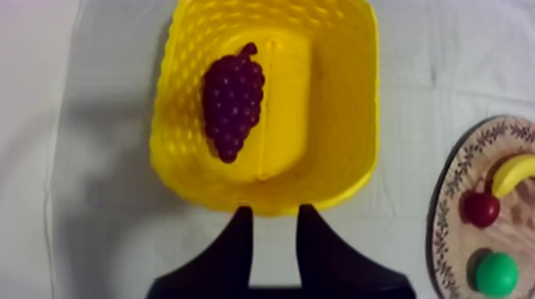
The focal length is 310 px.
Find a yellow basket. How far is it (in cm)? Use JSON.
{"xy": [305, 162], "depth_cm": 35.3}
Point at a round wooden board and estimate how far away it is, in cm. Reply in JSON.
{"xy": [502, 138], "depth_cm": 35.8}
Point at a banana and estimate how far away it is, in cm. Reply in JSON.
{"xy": [517, 169], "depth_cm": 32.7}
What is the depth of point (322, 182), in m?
0.298
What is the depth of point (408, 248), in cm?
35.5
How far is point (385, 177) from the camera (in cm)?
36.3
